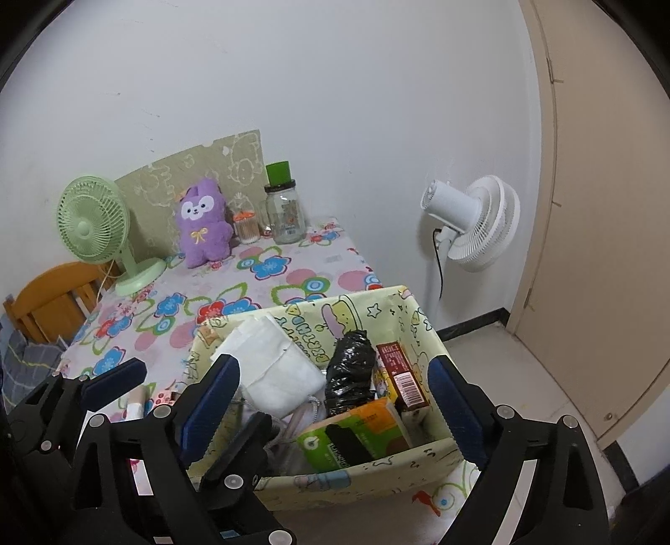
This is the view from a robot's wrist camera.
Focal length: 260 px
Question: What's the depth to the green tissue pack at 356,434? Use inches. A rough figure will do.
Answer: Somewhere near 6 inches.

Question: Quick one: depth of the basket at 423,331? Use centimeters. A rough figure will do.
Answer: Somewhere near 19 centimeters.

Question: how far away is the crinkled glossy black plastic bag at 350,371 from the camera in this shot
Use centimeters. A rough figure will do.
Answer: 21 centimeters from the camera.

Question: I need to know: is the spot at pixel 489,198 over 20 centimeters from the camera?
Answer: yes

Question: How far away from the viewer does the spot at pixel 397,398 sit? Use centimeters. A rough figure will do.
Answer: 18 centimeters or so.

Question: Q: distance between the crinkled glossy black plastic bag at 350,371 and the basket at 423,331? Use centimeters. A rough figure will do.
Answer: Best guess: 7 centimeters.

